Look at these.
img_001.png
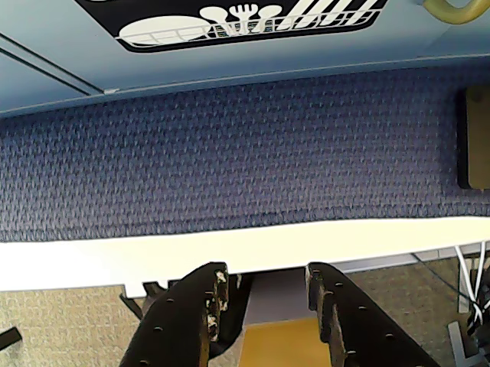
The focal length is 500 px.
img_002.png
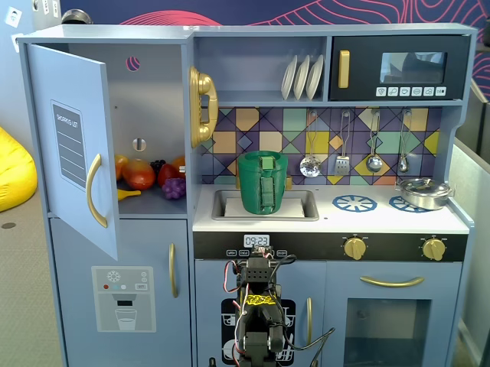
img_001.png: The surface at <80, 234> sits 40.6 cm from the camera.
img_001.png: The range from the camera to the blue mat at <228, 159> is 40.0 cm.
